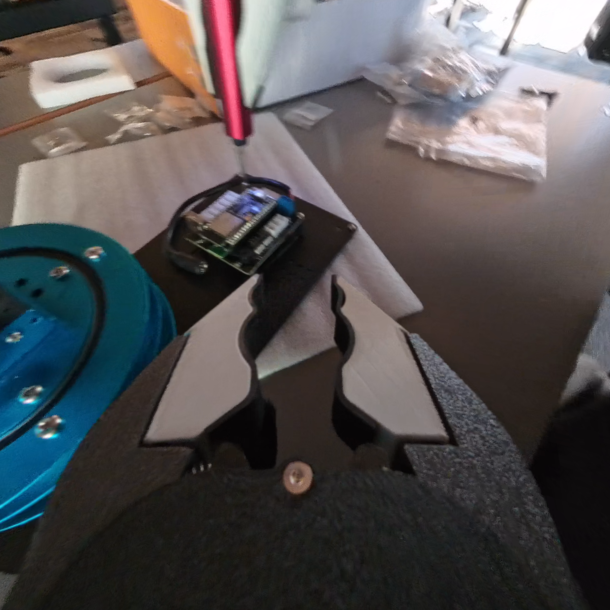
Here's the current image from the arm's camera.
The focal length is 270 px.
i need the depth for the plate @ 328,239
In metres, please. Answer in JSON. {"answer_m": 0.217}
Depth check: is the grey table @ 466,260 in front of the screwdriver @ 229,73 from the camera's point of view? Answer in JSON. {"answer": false}
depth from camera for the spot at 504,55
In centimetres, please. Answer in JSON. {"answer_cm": 186.0}
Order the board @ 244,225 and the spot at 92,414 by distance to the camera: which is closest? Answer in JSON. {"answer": "spot at 92,414"}
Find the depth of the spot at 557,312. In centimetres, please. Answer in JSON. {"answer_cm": 20.1}
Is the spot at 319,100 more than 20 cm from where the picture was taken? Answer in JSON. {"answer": true}
